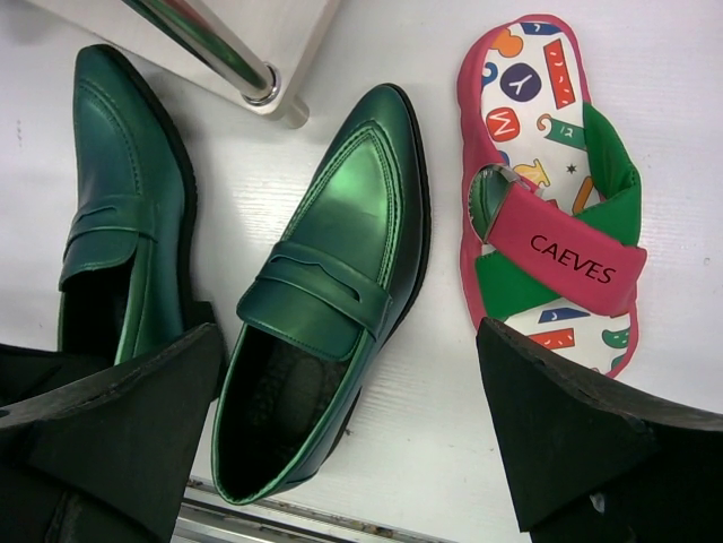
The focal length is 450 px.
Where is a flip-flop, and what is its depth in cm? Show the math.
Location: (550, 259)
Edges: (463, 197), (640, 194)
Span in the image = sqrt((640 - 463)**2 + (197 - 194)**2) = 177 px
Actual span ~ 9.8 cm
Distance from the camera = focal length * actual span / span in the image = 450 * 9.8 / 177 = 24.9 cm
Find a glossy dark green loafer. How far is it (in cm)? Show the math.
Location: (337, 285)
Edges: (221, 494), (418, 133)
Span in the image = sqrt((418 - 221)**2 + (494 - 133)**2) = 411 px
Actual span ~ 26.8 cm
Distance from the camera = focal length * actual span / span in the image = 450 * 26.8 / 411 = 29.3 cm
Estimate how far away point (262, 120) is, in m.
0.38
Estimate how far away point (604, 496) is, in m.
0.07
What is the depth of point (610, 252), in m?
0.23
